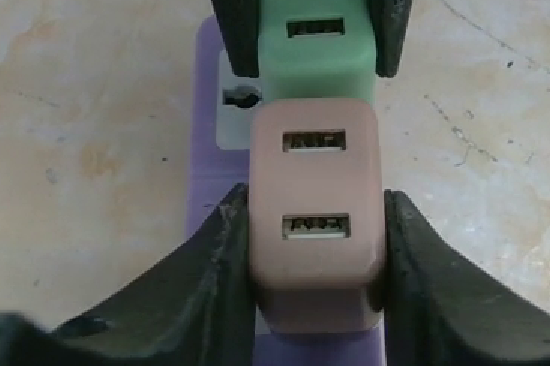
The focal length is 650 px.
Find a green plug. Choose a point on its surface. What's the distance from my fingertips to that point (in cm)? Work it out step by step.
Where the fingertips would meet: at (320, 206), depth: about 14.9 cm
Green plug: at (316, 42), depth: about 13.7 cm
Ahead = object depth - fingertip depth = 13.7 - 14.9 = -1.2 cm
Right of the fingertips: about -0.1 cm
Down from the fingertips: about -3.6 cm
Straight-line distance = sqrt(ahead^2 + right^2 + down^2) = sqrt((-1.2)^2 + (-0.1)^2 + (-3.6)^2) = 3.8 cm
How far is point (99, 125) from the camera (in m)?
0.216
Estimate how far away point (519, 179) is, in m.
0.204
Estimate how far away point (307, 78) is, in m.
0.136
